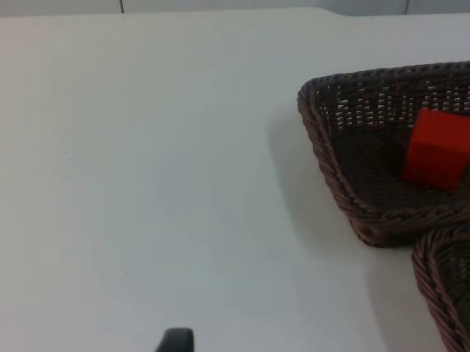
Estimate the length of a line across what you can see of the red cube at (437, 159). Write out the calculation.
Real size: about 6.7 cm
Edges: (431, 187), (448, 113)
Size in the image = sqrt((448 - 431)^2 + (187 - 113)^2) = 76 px
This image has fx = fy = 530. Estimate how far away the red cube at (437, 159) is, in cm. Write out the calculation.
Distance from the camera = focal length * real size / size in the image = 530 * 6.7 / 76 = 46.7 cm
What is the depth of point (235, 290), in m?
0.45
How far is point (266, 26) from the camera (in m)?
0.71
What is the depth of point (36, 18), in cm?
73.1
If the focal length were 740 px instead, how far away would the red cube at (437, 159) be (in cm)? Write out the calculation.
Distance from the camera = focal length * real size / size in the image = 740 * 6.7 / 76 = 65.2 cm
